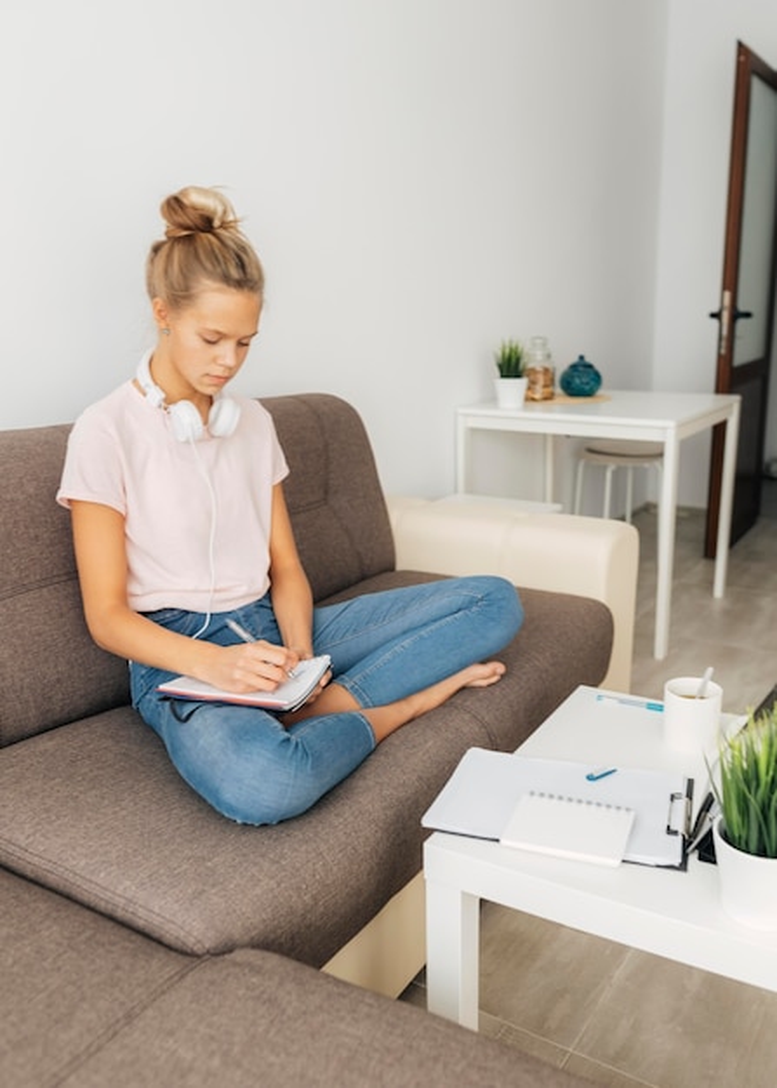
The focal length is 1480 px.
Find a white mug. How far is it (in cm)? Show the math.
Position in the image: (692, 715)
Edge pixels: (690, 676), (694, 753)
Span in the image = sqrt((694 - 690)**2 + (753 - 676)**2) = 77 px
True span ~ 9.7 cm
Depth = focal length * true span / span in the image = 1480 * 9.7 / 77 = 186.4 cm
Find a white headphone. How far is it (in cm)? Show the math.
Position in the image: (188, 411)
Edge pixels: (136, 376), (232, 433)
Span in the image = sqrt((232 - 136)**2 + (433 - 376)**2) = 112 px
True span ~ 15.2 cm
Depth = focal length * true span / span in the image = 1480 * 15.2 / 112 = 200.9 cm
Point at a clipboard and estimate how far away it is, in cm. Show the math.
Position in the image: (522, 776)
Edge pixels: (442, 789), (689, 814)
Span in the image = sqrt((689 - 442)**2 + (814 - 789)**2) = 248 px
True span ~ 29.4 cm
Depth = focal length * true span / span in the image = 1480 * 29.4 / 248 = 175.5 cm
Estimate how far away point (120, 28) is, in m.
2.339
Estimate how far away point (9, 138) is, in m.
2.186
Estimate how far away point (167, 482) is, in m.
2.029
